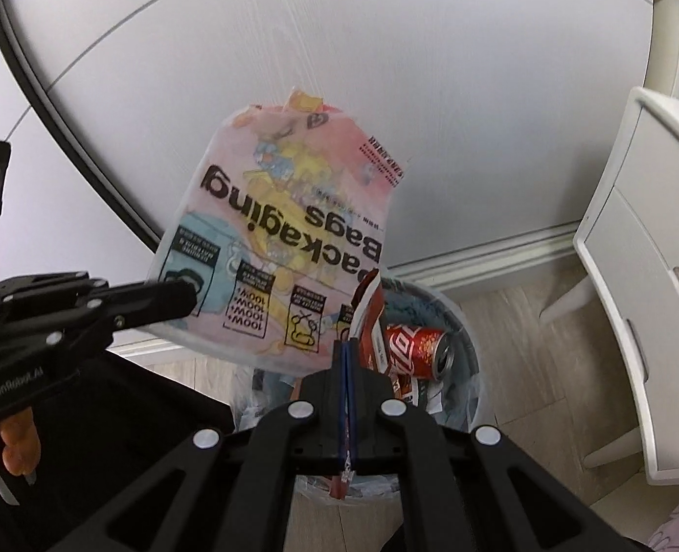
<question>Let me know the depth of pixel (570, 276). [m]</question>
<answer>Approx. 0.570 meters</answer>
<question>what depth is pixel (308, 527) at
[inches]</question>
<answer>Approx. 18.4 inches</answer>
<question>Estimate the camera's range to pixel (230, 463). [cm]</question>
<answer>Approx. 6.1 centimeters</answer>
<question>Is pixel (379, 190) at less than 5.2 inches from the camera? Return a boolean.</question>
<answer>False</answer>
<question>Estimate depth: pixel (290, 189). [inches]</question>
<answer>Approx. 7.3 inches</answer>
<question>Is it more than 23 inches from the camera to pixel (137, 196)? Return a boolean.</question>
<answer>False</answer>
